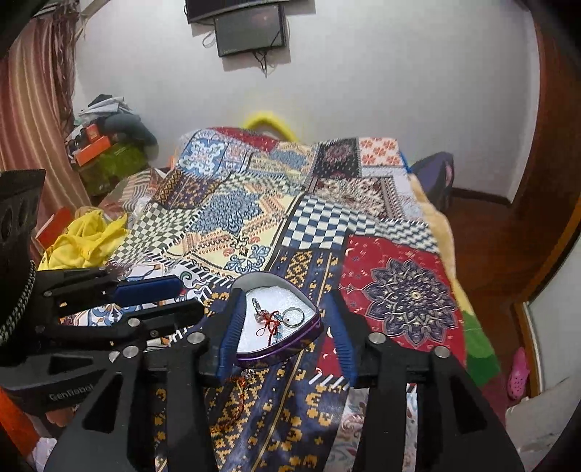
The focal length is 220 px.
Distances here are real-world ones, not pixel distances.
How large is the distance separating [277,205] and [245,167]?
0.887ft

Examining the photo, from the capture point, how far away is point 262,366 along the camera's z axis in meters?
0.186

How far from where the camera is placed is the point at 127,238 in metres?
0.450

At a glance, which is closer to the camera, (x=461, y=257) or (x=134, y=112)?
(x=461, y=257)

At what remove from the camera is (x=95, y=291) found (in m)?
0.109

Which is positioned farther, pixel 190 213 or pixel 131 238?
pixel 131 238

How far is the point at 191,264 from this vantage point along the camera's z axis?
0.942ft

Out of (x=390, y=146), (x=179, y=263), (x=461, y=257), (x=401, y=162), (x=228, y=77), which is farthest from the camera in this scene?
(x=228, y=77)

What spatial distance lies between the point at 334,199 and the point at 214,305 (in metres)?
0.354

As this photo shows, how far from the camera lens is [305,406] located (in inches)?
5.88

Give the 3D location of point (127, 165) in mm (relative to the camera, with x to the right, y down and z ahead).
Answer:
(-1173, -561, 1326)

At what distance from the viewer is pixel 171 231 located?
1.207 feet

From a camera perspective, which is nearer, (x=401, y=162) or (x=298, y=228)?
(x=298, y=228)

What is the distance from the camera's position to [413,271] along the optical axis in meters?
0.242

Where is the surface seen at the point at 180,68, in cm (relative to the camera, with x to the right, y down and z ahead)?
(-68.1, -113.7, 103.8)

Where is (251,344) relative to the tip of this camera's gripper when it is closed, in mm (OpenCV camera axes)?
(-29, 57, 57)

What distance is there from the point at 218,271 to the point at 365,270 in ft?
0.622

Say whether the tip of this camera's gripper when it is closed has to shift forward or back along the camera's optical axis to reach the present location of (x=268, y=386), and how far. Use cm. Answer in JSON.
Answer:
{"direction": "forward", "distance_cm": 4.2}

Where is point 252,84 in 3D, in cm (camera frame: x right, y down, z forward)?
(-18.4, -94.0, 111.5)

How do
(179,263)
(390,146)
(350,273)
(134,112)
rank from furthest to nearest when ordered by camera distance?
1. (134,112)
2. (390,146)
3. (179,263)
4. (350,273)

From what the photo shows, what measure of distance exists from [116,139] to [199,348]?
5.801ft

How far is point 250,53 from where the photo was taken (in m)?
0.967

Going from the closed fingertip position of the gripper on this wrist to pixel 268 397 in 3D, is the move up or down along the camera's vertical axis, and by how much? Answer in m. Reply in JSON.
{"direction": "down", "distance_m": 0.102}

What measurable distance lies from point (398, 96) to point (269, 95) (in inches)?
30.56

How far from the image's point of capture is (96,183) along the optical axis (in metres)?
1.213

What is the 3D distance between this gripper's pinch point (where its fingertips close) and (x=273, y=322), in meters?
0.086

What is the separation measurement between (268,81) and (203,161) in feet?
2.898
